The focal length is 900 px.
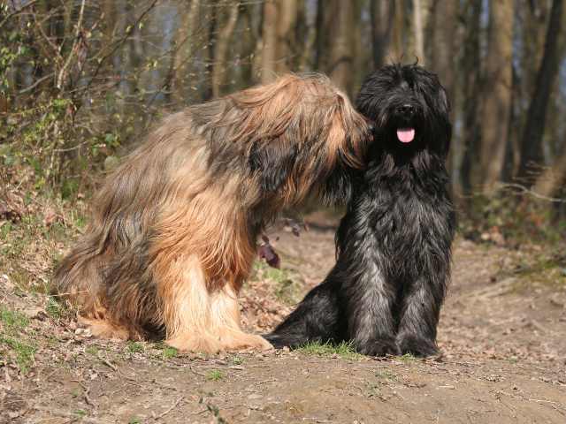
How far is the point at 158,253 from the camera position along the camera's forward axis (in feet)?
17.0

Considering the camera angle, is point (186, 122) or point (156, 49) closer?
point (186, 122)

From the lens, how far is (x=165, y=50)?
8026 mm

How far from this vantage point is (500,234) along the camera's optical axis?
1344cm

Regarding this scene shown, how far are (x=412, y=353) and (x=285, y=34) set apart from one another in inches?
440

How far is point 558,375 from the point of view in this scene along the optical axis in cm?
587

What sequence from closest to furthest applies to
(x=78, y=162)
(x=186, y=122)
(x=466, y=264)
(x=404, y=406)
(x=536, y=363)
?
(x=404, y=406), (x=186, y=122), (x=536, y=363), (x=78, y=162), (x=466, y=264)

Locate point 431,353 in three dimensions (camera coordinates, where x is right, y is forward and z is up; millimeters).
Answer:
(918, 5581, -880)

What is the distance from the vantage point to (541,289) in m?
9.82

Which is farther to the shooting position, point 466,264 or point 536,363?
point 466,264

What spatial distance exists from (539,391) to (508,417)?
1.96ft

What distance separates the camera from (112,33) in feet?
25.8

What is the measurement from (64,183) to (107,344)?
275 centimetres

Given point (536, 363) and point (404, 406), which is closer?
point (404, 406)

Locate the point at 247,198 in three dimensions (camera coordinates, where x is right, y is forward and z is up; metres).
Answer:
(-0.20, 5.11, 0.08)

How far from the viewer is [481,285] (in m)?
10.7

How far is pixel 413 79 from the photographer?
18.2 feet

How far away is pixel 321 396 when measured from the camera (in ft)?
14.6

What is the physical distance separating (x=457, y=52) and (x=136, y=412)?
790 inches

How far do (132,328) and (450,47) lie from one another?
10.7m

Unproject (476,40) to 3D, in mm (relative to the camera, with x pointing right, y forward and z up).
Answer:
(4811, 22407, 4282)

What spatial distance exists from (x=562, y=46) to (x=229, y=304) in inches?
617

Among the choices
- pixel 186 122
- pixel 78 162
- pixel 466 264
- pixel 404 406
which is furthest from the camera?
pixel 466 264
